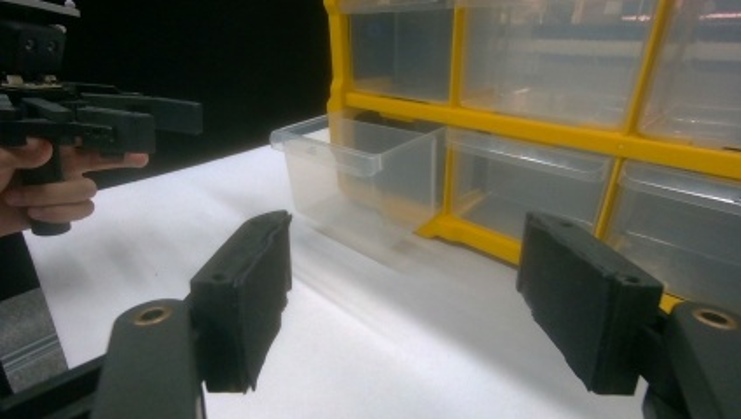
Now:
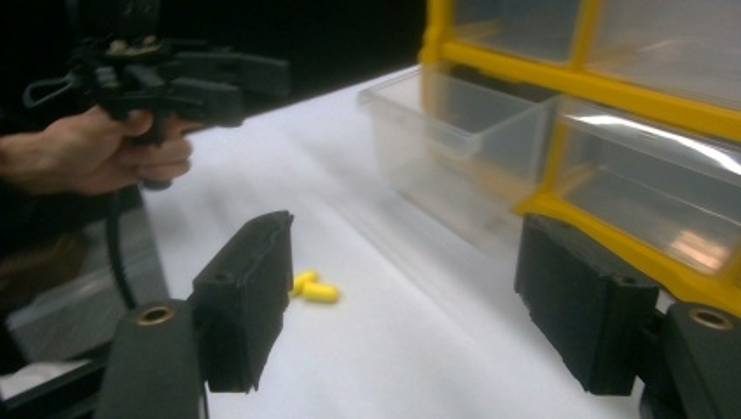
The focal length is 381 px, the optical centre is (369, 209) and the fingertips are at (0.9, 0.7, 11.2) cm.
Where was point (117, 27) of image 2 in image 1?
[16, 64]
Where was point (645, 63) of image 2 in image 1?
[509, 101]
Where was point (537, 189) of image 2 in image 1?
[437, 212]
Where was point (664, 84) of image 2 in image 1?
[525, 113]
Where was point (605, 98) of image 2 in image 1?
[482, 126]
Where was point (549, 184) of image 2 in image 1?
[448, 207]
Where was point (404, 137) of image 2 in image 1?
[317, 170]
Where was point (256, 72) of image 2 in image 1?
[168, 113]
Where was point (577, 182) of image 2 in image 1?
[472, 204]
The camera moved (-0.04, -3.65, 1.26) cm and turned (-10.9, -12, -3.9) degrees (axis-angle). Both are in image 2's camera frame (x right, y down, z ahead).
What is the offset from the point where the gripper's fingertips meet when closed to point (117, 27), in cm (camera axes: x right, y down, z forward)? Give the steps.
Same point in image 1: (16, 64)
Lens distortion: small
Without the rotation = (16, 64) rotated by (10.9, 12, 3.9) degrees = (130, -16)
Shift in y = -16 − 27 = -43 px
Pixels from centre = -16 − 209 = -225 px
Depth = (focal length × move down − pixels from centre × move ahead) / shift = (381 × (-3.65) − (-225) × 1.26) / (-43) = (-1390.65 − (-283.5)) / (-43) = -1107.15 / (-43) = 25.7 cm
Right of the camera ≈ -17.1 cm
Down from the camera ≈ -12.5 cm
From the fingertips = (right, down, depth) − fingertips = (-17.1, -12.5, 25.7) − (0.9, 0.7, 11.2) = (-18.0, -13.2, 14.5) cm
Would the fingertips close on that exact spot? no
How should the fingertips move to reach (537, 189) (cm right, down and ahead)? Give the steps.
Same point in image 1: (437, 212)
Lens distortion: small
Without the rotation = (437, 212) rotated by (10.9, 12, 3.9) degrees = (528, 144)
Shift in y = 144 − 189 = -45 px
Pixels from centre = 144 − 209 = -65 px
Depth = (focal length × move down − pixels from centre × move ahead) / shift = (381 × (-3.65) − (-65) × 1.26) / (-45) = (-1390.65 − (-81.9)) / (-45) = -1308.75 / (-45) = 29.1 cm
Right of the camera = (x − centre x) × depth / focal length = (537 − 369) × 29.1 / 381 = 12.8 cm
Down from the camera = (y − centre y) × depth / focal length = (189 − 209) × 29.1 / 381 = -1.5 cm
From the fingertips = (right, down, depth) − fingertips = (12.8, -1.5, 29.1) − (0.9, 0.7, 11.2) = (11.9, -2.2, 17.9) cm
Would the fingertips close on that exact spot? no
